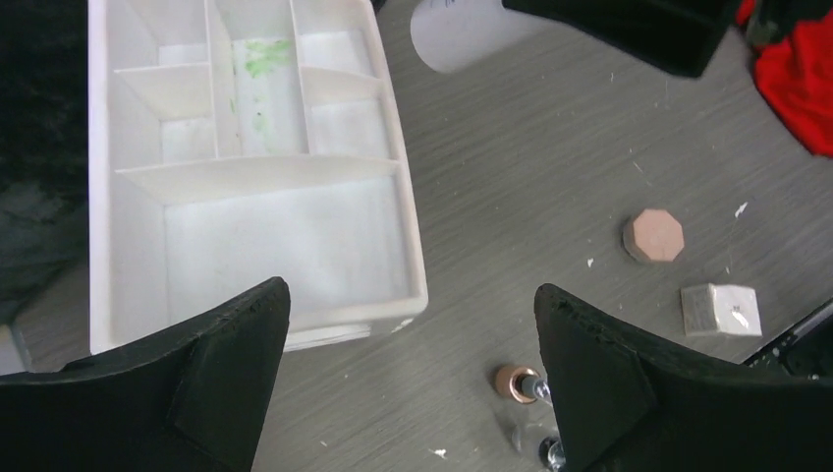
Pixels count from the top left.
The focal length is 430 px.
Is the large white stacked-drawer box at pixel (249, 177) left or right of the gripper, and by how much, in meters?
0.100 m to the left

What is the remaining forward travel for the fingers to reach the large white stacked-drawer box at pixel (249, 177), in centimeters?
approx. 11.5 cm

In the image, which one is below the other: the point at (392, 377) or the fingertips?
the point at (392, 377)

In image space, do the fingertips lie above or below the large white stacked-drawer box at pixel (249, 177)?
below

